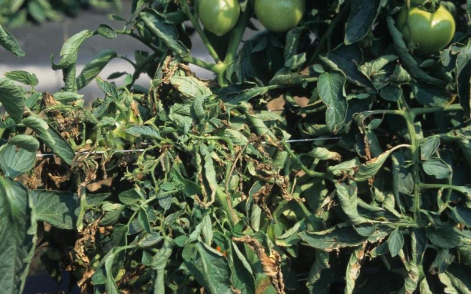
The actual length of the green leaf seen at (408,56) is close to 10.0 centimeters.
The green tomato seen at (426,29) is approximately 7.3 centimeters in width.
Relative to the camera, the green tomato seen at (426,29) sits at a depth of 113.6 centimeters.
